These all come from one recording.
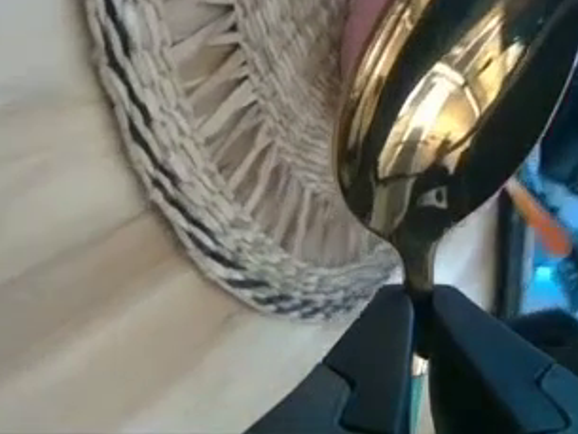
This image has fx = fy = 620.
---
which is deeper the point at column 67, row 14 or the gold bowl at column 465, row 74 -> The point at column 67, row 14 is farther.
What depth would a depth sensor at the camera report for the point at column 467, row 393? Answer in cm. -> The camera is 7.4 cm from the point at column 467, row 393.
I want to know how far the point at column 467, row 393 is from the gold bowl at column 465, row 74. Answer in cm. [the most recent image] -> Roughly 5.7 cm in a straight line.
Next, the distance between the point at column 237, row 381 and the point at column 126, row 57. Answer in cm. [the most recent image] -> Looks like 16.0 cm.
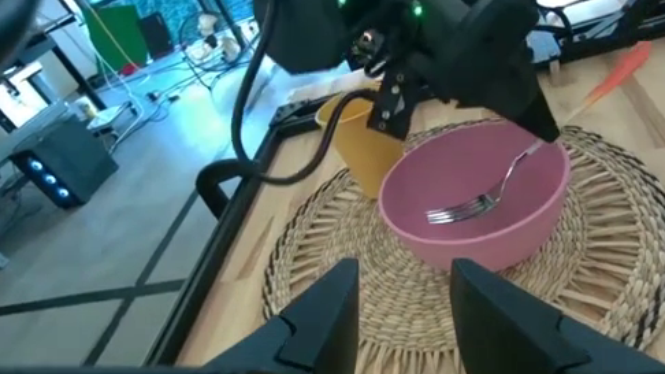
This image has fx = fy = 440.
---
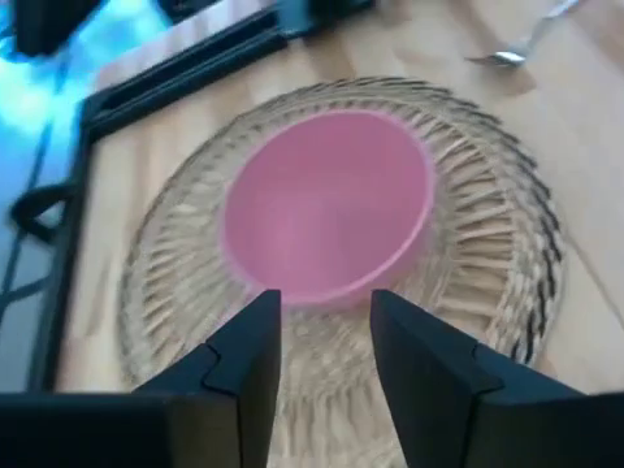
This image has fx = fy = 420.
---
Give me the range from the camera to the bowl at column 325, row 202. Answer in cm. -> It's roughly 35.2 cm from the lens.
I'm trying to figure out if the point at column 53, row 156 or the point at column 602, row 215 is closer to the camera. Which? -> The point at column 602, row 215 is closest.
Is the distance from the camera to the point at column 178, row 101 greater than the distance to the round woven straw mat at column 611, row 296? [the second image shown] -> Yes.
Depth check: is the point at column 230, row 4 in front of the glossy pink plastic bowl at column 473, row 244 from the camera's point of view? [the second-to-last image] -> No.
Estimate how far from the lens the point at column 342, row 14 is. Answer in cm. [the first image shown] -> 30.5 cm, roughly.
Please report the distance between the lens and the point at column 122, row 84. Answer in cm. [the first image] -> The camera is 20.4 cm from the point at column 122, row 84.
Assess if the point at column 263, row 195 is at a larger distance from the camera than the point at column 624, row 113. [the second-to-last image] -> Yes.
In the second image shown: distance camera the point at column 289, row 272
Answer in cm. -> Around 46.7 cm.
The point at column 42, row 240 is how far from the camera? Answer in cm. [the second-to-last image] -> Depth: 311.5 cm.
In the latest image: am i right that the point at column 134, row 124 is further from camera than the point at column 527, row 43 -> Yes.
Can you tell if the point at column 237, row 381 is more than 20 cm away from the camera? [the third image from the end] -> Yes.
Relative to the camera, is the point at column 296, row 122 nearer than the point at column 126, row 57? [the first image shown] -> No.
